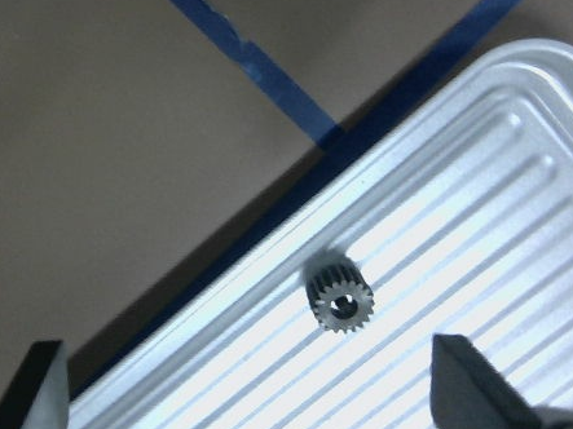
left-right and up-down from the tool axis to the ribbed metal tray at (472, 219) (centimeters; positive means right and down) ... (8.5, -2.2)
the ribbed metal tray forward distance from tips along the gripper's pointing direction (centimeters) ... 5.6
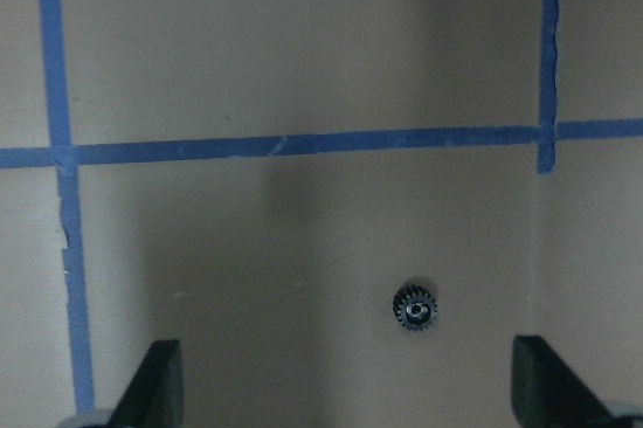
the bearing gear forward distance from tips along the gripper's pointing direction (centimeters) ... 12.2
